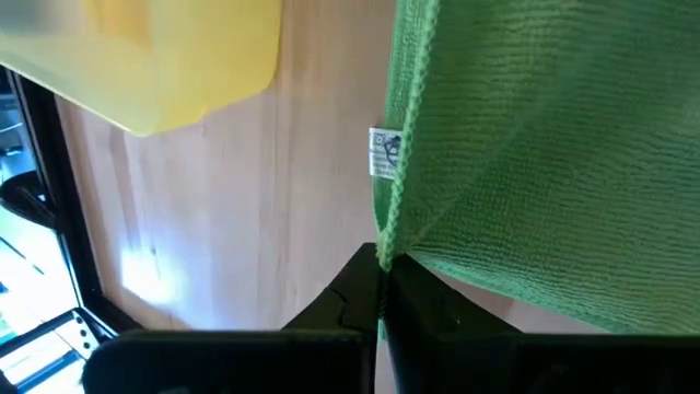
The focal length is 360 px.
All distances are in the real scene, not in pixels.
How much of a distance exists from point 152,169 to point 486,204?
235 millimetres

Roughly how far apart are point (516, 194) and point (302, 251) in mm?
127

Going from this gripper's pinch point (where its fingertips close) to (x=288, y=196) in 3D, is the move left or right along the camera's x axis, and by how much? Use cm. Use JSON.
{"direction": "left", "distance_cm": 4.7}

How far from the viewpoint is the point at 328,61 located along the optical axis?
160 millimetres

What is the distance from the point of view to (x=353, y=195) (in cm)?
17.8

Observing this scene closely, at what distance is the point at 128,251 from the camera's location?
319 mm

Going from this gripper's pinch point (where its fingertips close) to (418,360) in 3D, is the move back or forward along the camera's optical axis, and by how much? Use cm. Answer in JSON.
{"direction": "back", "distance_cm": 4.1}

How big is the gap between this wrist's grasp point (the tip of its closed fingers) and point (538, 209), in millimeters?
57

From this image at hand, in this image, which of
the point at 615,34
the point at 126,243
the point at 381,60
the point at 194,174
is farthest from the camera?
the point at 126,243

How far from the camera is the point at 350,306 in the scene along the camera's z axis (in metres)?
0.066

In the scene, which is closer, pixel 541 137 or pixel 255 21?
pixel 541 137

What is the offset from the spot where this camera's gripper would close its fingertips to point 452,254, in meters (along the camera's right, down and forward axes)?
(0.025, 0.000, 0.016)

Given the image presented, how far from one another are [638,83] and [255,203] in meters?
0.185

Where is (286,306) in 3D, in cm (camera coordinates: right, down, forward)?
(-4.4, 7.1, 23.4)

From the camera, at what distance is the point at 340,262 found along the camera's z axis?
197 millimetres

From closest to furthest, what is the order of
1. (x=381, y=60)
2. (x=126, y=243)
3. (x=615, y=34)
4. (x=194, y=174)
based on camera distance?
(x=615, y=34), (x=381, y=60), (x=194, y=174), (x=126, y=243)

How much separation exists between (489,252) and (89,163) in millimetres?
327

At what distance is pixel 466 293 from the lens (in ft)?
0.523

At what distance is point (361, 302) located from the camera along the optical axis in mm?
68

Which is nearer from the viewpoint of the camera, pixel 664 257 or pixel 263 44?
pixel 664 257

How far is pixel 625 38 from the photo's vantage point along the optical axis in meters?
0.099

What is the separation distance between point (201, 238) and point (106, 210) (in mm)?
126

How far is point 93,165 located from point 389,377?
0.952ft

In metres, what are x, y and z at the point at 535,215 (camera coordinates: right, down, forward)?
(0.063, 0.005, 0.121)

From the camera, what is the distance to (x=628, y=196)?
0.110 meters

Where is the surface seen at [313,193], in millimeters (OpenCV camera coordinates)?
(-21, -4, 191)

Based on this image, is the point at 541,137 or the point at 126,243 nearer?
the point at 541,137
